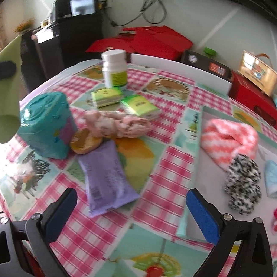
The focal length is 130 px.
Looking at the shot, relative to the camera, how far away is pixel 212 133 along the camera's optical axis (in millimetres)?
193

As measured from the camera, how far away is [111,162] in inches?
6.67

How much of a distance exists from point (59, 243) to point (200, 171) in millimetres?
217

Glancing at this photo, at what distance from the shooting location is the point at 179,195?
0.501ft

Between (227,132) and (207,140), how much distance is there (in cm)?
4.0

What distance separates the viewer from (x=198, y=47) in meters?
0.54

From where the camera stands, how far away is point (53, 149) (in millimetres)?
154

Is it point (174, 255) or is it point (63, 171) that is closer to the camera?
point (174, 255)

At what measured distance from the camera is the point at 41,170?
16.7 cm

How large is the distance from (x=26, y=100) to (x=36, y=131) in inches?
12.99

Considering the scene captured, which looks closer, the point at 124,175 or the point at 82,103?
the point at 124,175

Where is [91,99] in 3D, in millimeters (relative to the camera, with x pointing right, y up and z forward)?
(-111, 96, 290)

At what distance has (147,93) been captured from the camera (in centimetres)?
30.7

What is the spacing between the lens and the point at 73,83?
34.6 centimetres

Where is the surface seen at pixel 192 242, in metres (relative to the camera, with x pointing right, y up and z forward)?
(0.069, -0.122, 0.111)

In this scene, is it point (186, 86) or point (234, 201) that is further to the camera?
point (186, 86)

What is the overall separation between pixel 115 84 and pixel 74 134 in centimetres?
16.3
